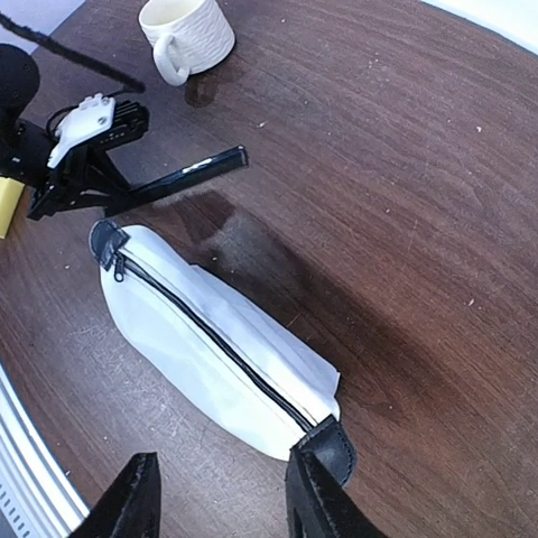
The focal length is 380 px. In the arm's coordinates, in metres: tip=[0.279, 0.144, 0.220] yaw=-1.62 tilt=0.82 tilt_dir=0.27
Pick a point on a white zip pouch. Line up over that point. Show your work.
White zip pouch: at (234, 361)
Spot straight below the gripper: (286, 435)
Offset right in the image ≈ -0.025 m
Offset up in the image ≈ 0.042 m
Image right, in the arm's axes = (cos(yaw), sin(yaw)) = (cos(-1.62), sin(-1.62)) = (-0.049, -0.999)
Image up, in the arm's axes = (-sin(yaw), cos(yaw)) = (0.999, -0.049)
Move = offset right × image right + offset up × image up = -0.025 × (-0.049, -0.999) + 0.042 × (0.999, -0.049) = (0.043, 0.023) m
Target = tip + move = (0.279, 0.144) + (0.043, 0.023) = (0.322, 0.167) m
Distance to move = √(0.043² + 0.023²) = 0.049 m
Lined up already (within 0.02 m)? 0.049 ≥ 0.02, so no
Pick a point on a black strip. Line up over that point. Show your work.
Black strip: at (132, 266)
Spot straight below the gripper: (286, 435)
Offset right in the image ≈ -0.097 m
Offset up in the image ≈ 0.109 m
Image right, in the arm's axes = (cos(yaw), sin(yaw)) = (cos(-1.62), sin(-1.62)) = (-0.049, -0.999)
Image up, in the arm's axes = (-sin(yaw), cos(yaw)) = (0.999, -0.049)
Move = offset right × image right + offset up × image up = -0.097 × (-0.049, -0.999) + 0.109 × (0.999, -0.049) = (0.114, 0.092) m
Target = tip + move = (0.279, 0.144) + (0.114, 0.092) = (0.393, 0.236) m
Distance to move = √(0.114² + 0.092²) = 0.146 m
Lined up already (within 0.02 m)? 0.146 ≥ 0.02, so no
